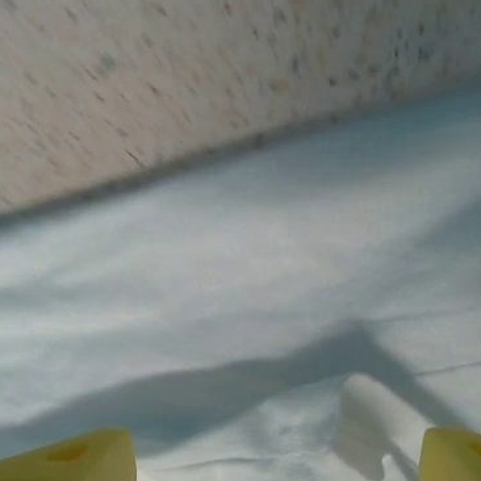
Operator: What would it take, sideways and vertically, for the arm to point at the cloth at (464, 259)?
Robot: Right by 5 cm, then up by 2 cm.
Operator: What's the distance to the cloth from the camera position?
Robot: 13 cm.
